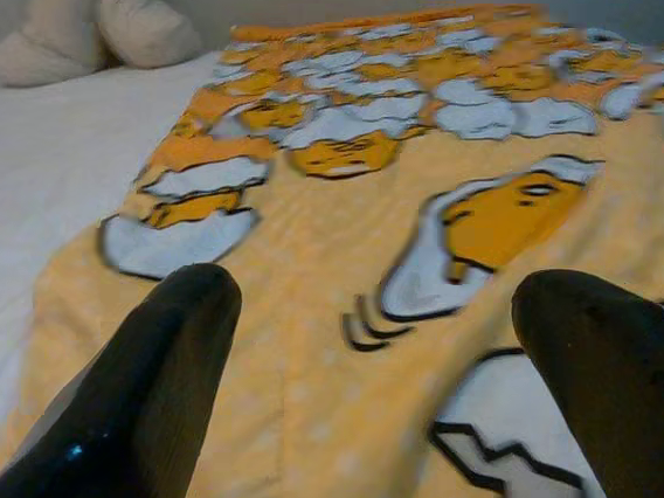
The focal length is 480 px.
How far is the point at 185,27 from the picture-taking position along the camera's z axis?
1104mm

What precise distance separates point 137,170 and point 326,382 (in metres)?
0.45

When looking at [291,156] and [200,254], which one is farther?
[291,156]

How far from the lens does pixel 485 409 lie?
24.5 cm

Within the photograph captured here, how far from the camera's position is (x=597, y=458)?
7.9 cm

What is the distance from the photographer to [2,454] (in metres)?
0.28

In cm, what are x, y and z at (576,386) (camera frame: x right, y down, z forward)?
(4.4, 2.4, 8.3)

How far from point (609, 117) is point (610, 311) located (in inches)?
21.29

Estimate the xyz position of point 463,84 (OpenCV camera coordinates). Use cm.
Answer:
(20.0, -25.0, 71.1)

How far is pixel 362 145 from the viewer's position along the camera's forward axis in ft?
1.80

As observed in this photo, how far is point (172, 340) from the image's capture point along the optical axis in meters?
0.07

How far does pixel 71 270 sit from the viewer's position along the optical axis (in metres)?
0.35

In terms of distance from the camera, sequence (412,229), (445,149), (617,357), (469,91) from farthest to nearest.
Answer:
(469,91) > (445,149) > (412,229) > (617,357)

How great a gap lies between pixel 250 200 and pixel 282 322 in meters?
0.19

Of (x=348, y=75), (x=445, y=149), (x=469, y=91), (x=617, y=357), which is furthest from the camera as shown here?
(x=348, y=75)

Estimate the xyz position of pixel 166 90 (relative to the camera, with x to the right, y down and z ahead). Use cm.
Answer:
(-31.7, -30.4, 90.9)

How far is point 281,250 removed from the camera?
1.237 feet

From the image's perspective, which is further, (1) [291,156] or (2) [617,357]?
(1) [291,156]

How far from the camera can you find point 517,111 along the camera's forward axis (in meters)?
0.58

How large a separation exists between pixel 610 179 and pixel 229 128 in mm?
473

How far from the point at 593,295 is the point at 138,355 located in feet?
0.24

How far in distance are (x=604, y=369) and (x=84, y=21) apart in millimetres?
1286

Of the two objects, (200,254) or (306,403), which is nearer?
(306,403)
